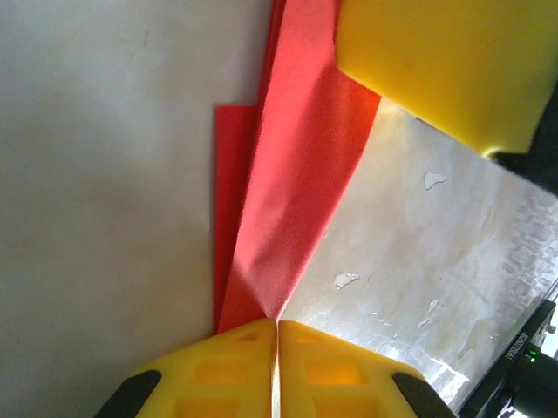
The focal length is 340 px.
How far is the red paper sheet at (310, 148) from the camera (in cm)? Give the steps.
True size ≈ 6.8 cm
Edges: (274, 316), (333, 44)
Apparent size = sqrt((333 - 274)^2 + (316 - 44)^2) = 278 px
Distance from the camera = focal length * true size / apparent size = 340 * 6.8 / 278 = 8.3 cm
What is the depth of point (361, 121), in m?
0.088
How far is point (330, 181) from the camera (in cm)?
8.8
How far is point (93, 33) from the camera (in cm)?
5.0
